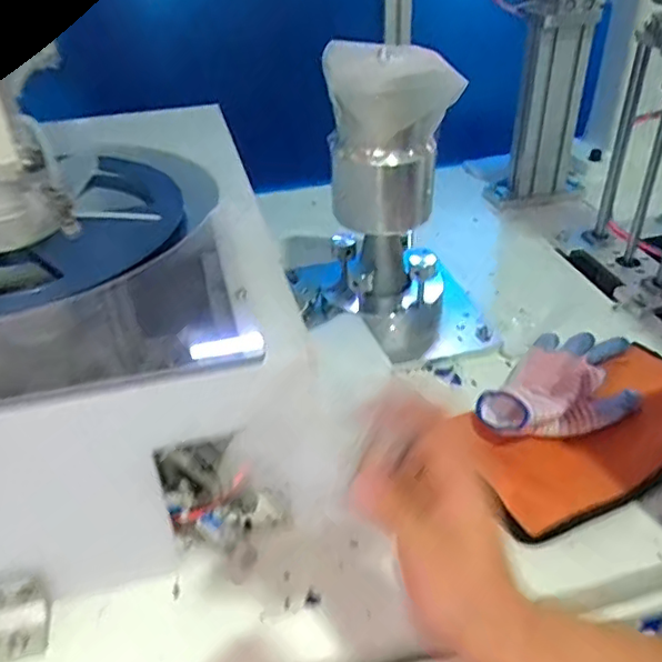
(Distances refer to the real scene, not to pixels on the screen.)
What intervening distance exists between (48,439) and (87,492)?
71 millimetres

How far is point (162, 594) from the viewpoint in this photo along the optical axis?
0.499 metres

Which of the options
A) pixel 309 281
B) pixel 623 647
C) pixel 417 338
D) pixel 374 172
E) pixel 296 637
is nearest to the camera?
pixel 623 647

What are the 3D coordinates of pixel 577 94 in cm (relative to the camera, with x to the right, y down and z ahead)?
(35.3, -33.9, 92.7)

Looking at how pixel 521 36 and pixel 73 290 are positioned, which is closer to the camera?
pixel 73 290

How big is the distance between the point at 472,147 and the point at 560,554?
760 mm

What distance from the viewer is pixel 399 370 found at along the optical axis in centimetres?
67.3

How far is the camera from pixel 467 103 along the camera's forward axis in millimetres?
1029

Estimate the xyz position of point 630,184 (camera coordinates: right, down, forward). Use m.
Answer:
(0.386, -0.188, 0.833)

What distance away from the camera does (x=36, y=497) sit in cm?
65.9

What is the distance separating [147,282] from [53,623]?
0.324m

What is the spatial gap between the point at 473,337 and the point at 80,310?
1.366 ft

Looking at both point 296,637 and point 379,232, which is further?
point 379,232

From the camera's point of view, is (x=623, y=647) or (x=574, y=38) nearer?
(x=623, y=647)

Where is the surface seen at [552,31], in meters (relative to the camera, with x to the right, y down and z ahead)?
(0.291, -0.393, 0.848)

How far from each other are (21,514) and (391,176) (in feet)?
1.663

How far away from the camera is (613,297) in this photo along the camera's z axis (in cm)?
76.2

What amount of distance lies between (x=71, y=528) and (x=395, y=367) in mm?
383

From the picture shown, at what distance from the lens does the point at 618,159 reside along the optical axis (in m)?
0.836

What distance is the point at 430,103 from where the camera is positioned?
0.611 m

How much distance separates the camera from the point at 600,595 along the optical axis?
49.4 cm

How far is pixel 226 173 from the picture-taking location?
65.2cm

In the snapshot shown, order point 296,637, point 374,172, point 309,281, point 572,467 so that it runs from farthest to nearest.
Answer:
point 309,281
point 374,172
point 572,467
point 296,637
